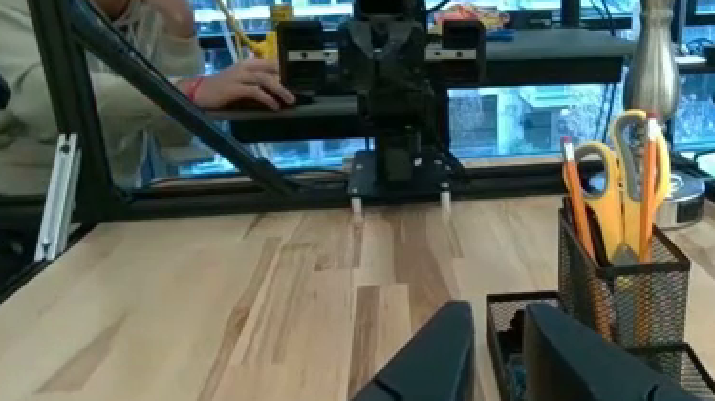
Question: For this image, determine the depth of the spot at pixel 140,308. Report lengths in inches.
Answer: The camera is 21.7 in from the spot at pixel 140,308.

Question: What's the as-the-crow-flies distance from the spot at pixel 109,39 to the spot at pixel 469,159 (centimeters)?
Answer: Best guess: 45.9 cm.

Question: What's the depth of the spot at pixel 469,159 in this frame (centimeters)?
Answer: It's about 85.7 cm away.

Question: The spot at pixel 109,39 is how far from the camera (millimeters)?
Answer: Its depth is about 719 mm.

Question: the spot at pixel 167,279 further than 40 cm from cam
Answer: yes

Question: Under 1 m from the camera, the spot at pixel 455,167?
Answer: yes

